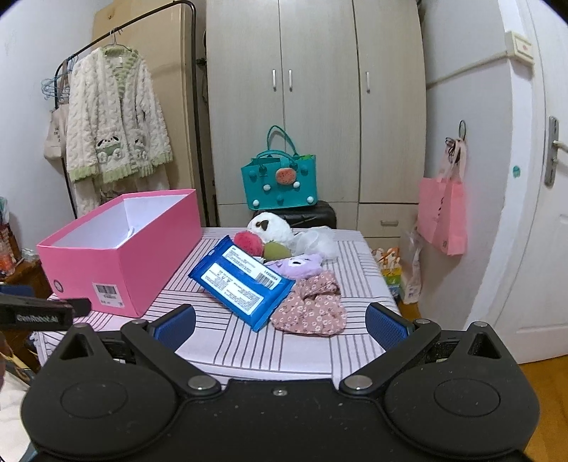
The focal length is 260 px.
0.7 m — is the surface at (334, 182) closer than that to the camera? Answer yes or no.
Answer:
no
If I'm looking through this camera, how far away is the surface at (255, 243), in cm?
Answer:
42.6 cm
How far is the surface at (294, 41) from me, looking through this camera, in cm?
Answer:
93.4 cm
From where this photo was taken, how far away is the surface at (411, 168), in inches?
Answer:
45.7 in
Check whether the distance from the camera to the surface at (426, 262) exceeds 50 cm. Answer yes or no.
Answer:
yes
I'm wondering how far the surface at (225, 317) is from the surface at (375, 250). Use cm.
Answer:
118.6 cm
